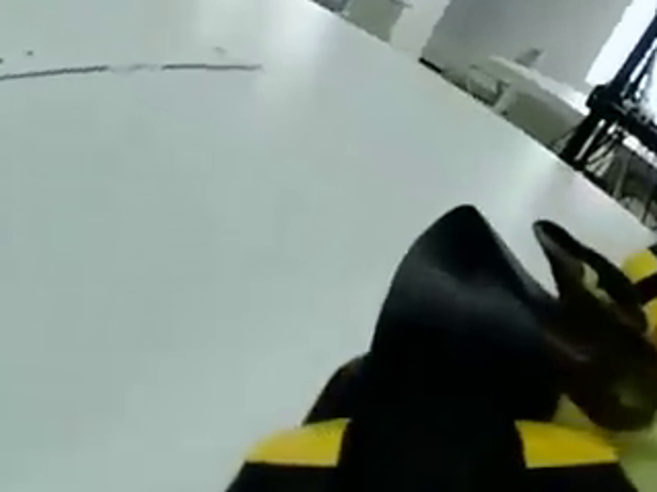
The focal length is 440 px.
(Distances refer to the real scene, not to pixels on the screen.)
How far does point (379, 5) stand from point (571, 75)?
2321 millimetres

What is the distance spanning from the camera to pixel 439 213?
12.33 inches

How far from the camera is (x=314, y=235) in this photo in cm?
23.7

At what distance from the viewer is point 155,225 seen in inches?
7.82

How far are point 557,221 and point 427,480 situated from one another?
384mm

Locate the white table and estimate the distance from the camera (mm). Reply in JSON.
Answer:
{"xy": [58, 295], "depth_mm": 148}

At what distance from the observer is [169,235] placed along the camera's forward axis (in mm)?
198

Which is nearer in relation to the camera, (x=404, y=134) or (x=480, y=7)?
(x=404, y=134)

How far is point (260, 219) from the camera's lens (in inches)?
9.13

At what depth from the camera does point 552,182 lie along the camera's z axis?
503mm

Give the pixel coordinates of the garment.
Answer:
(460, 305)

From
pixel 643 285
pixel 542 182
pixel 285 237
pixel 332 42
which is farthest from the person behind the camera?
pixel 332 42

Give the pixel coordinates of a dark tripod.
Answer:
(606,130)

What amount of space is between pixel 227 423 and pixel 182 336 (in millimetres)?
39

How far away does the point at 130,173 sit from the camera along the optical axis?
0.220 metres

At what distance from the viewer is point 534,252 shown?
32.2 centimetres

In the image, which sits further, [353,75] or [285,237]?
[353,75]

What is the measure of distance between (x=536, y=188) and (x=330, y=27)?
50.1 centimetres

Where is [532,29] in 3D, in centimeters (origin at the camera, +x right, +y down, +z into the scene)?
(223.8, -254.3, 417.8)

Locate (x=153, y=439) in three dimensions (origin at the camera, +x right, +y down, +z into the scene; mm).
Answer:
(-60, 61, 123)
